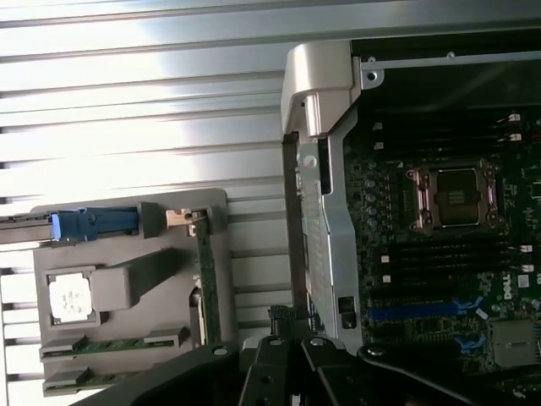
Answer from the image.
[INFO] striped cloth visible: no
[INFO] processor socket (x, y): (455,195)
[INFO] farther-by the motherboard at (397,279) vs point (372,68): 14cm
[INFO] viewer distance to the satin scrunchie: no satin scrunchie in view
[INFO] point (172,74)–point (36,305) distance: 30cm
